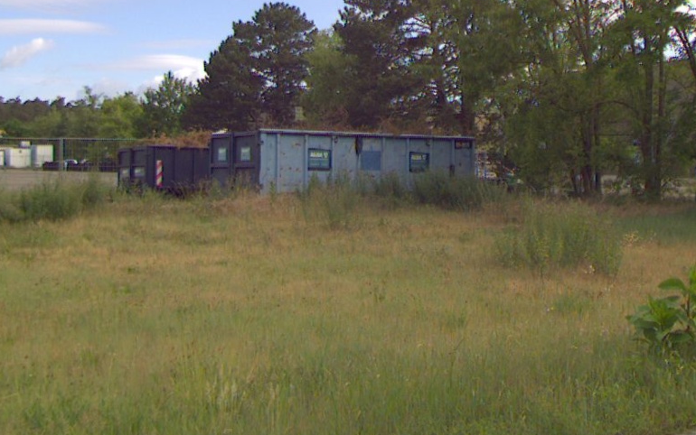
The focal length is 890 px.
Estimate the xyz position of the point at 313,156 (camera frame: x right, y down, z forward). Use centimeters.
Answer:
(-82, -138, 2076)

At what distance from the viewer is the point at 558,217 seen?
12.2 meters

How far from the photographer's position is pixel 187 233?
14.3 m

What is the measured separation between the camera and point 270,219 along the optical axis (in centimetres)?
1597

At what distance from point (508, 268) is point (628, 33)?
27.5ft

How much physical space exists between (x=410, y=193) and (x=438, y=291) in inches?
438

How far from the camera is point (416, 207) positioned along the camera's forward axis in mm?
18841

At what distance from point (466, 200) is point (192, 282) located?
10.7 m

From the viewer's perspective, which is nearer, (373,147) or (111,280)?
(111,280)

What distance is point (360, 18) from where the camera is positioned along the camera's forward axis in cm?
5665

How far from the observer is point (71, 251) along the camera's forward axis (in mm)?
12546

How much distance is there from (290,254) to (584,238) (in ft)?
12.4

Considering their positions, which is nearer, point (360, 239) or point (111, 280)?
point (111, 280)

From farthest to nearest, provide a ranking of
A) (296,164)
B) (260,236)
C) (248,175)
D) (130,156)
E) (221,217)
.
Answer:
1. (130,156)
2. (296,164)
3. (248,175)
4. (221,217)
5. (260,236)

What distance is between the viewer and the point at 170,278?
10.3 m

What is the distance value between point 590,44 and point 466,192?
4517 mm

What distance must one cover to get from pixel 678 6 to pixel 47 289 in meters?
13.0

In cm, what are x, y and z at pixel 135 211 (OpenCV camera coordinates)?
(-384, -11, 1599)

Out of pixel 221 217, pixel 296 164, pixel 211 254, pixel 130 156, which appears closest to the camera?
pixel 211 254

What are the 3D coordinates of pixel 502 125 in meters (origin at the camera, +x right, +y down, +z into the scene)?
(3.46, -1.99, 19.93)

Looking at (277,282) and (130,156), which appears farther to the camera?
(130,156)

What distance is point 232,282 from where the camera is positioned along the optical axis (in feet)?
32.5

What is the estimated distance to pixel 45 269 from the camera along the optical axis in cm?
1054
